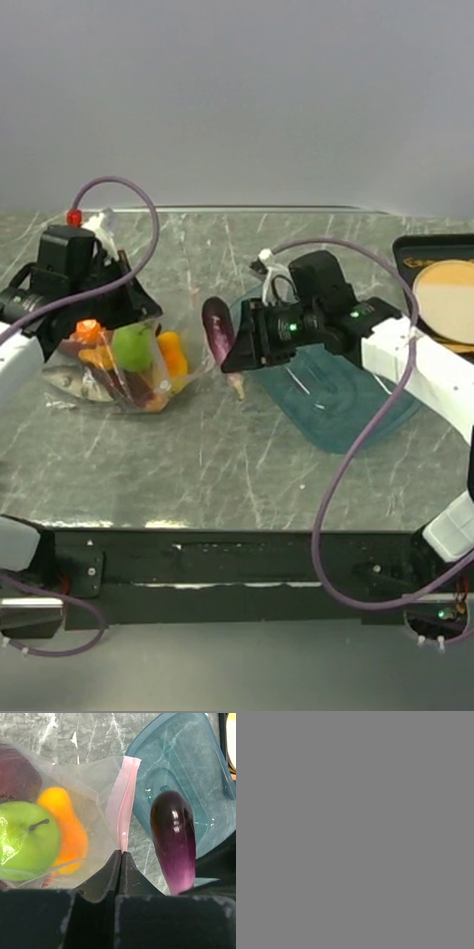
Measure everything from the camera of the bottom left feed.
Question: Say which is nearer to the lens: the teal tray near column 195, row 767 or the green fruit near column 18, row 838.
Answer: the green fruit

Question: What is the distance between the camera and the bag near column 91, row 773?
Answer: 0.370 m

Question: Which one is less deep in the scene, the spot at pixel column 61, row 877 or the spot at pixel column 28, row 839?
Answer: the spot at pixel column 28, row 839

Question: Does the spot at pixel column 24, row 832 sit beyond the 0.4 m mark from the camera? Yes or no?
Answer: no

